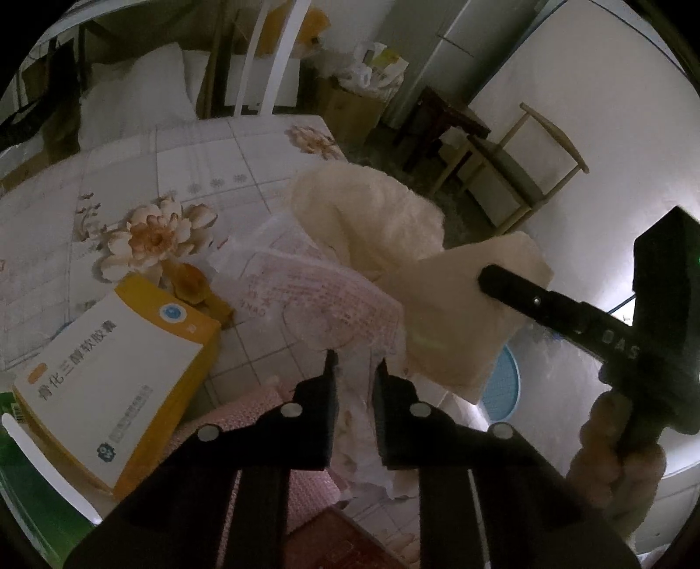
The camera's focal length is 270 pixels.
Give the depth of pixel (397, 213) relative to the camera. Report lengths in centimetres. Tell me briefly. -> Pixel (397, 213) sits about 18.0 cm away.
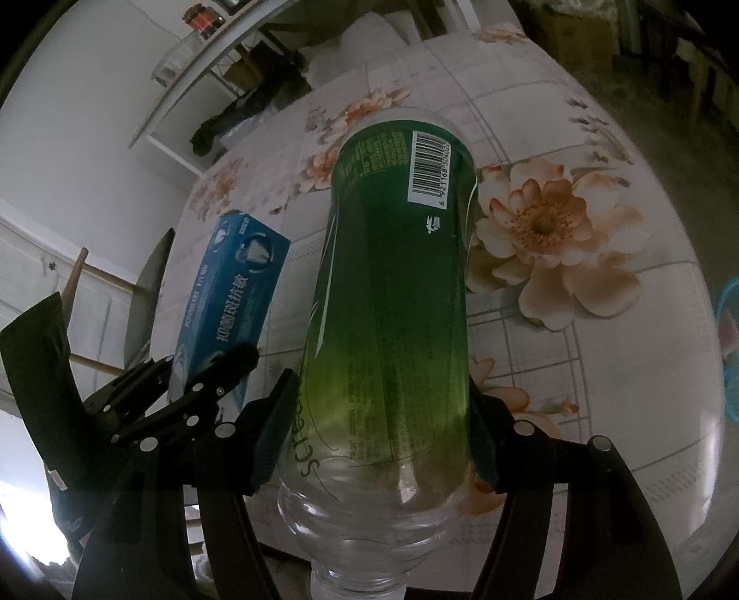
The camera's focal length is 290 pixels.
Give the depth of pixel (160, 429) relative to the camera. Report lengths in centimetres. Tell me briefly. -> Pixel (160, 429) sits about 10.1 cm away.
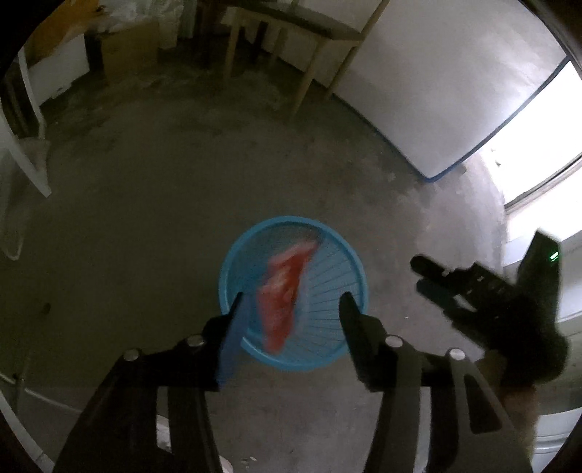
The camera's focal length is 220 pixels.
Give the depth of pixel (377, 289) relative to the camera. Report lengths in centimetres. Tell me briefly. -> Pixel (377, 289) sits about 66.0 cm away.
